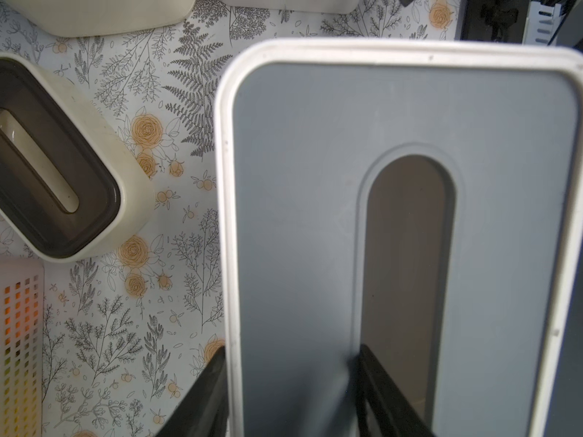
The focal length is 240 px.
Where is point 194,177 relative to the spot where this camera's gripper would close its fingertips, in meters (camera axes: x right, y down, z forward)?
(-0.123, -0.099, 0.218)

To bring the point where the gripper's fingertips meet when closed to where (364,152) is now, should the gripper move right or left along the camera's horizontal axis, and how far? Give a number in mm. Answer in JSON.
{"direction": "right", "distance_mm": 22}

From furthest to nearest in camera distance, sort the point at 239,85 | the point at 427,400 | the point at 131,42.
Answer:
1. the point at 131,42
2. the point at 427,400
3. the point at 239,85

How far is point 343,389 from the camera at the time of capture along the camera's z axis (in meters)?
0.084

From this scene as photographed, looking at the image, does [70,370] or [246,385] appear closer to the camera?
[246,385]

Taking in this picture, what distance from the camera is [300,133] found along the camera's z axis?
0.072 m

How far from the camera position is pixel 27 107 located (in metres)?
0.241

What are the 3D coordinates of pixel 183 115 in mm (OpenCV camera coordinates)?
(-137, -122, 309)

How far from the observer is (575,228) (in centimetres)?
8.2

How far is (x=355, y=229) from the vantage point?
7.6 centimetres

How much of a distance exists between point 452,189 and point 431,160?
0.011 meters

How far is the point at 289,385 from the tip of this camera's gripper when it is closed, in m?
0.014

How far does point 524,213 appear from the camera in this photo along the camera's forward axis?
0.265 ft

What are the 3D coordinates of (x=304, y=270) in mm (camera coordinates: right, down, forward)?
(4, 15, 77)

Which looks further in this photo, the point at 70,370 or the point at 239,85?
the point at 70,370

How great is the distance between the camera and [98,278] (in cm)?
32.0

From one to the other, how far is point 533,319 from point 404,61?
0.306ft

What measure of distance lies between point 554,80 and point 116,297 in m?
0.419

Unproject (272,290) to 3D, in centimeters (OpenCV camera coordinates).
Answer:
(-0.6, 2.1, 7.7)

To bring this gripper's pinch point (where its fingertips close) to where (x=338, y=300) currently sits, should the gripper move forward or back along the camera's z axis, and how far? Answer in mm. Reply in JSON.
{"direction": "back", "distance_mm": 17}

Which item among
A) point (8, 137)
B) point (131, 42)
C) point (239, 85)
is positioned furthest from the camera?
point (131, 42)

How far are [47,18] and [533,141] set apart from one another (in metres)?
0.422

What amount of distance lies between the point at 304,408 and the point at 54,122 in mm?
325

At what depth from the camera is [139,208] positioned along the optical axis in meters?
0.270

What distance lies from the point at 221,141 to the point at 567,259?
0.387 feet

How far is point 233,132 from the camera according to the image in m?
0.070
